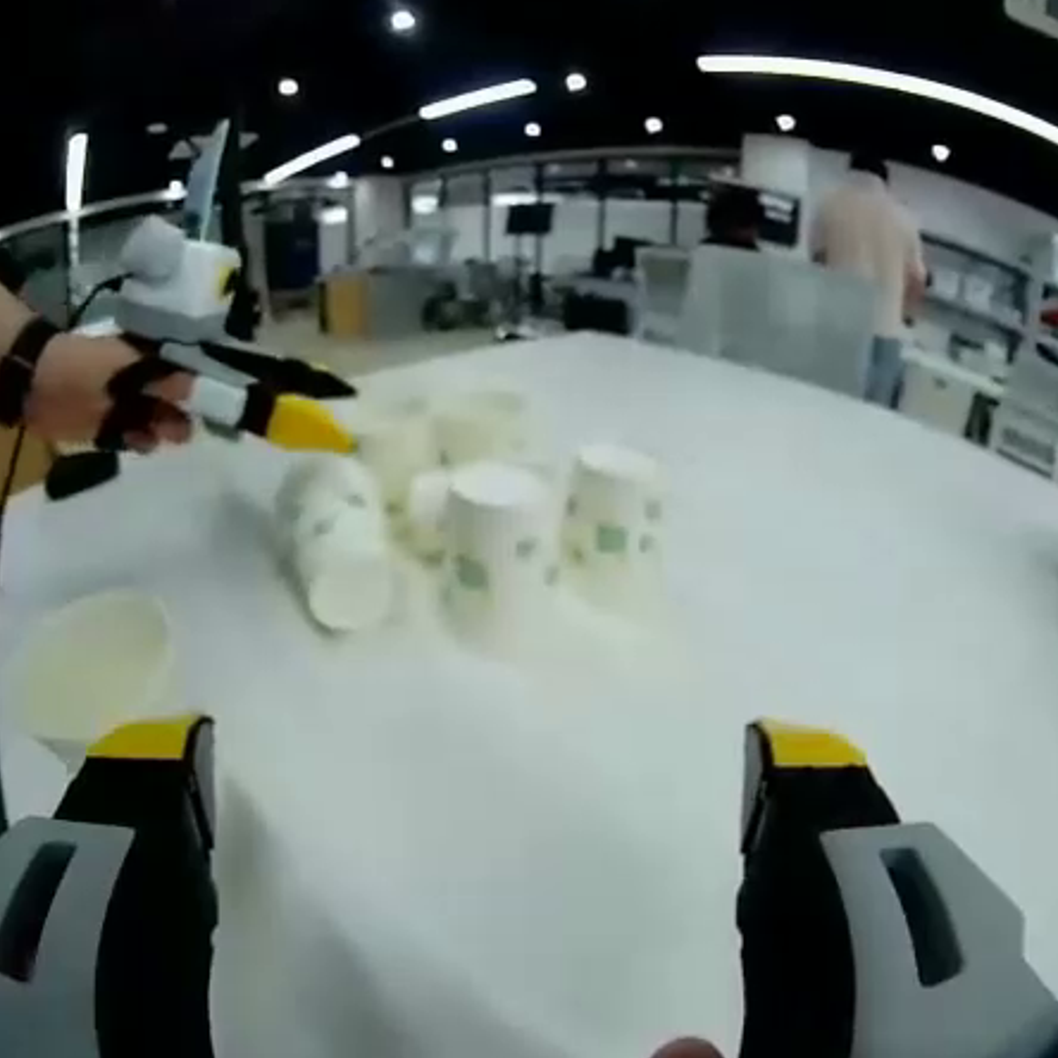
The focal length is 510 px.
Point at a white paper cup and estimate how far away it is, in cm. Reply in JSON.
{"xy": [615, 508], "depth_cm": 25.7}
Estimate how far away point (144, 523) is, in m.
0.369
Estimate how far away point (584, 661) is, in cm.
24.8
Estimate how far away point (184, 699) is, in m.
0.214
